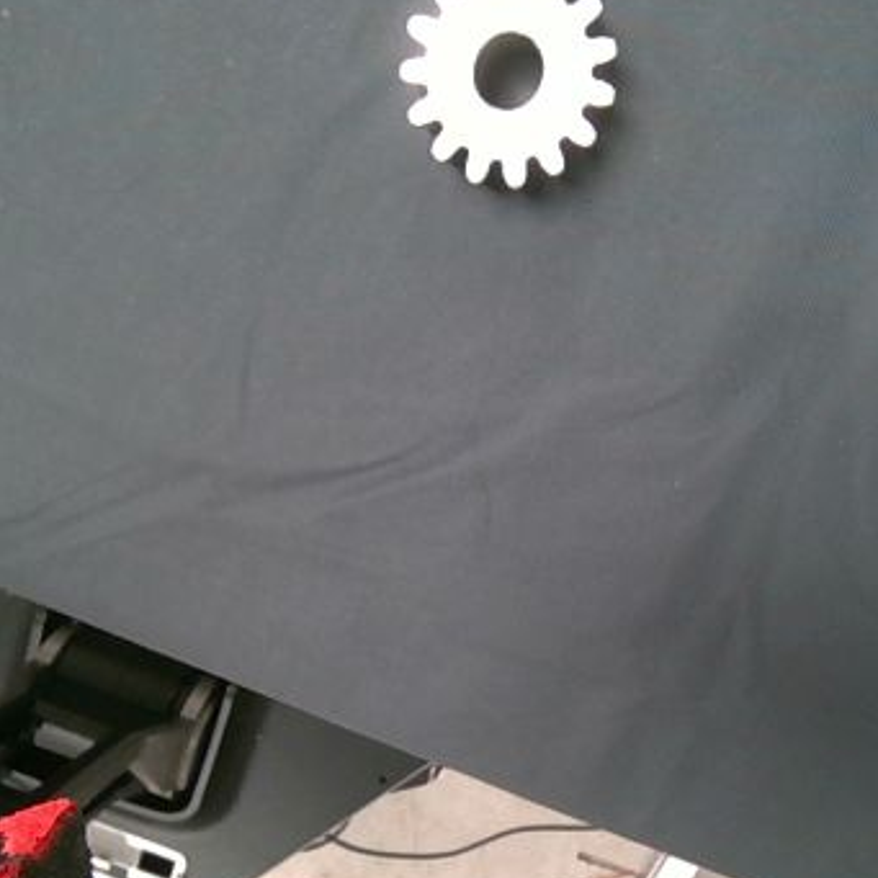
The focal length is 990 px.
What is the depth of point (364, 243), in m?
0.270
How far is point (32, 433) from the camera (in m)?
0.291
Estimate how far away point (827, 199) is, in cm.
25.4
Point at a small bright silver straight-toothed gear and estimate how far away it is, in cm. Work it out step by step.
Pixel: (503, 3)
Opposite edges: (402, 77), (596, 77)
Span in the image = 596 − 402 = 194 px
Physical span ≈ 4.5 cm
Distance = focal length × physical span ÷ span in the image = 990 × 4.5 ÷ 194 = 23.0 cm
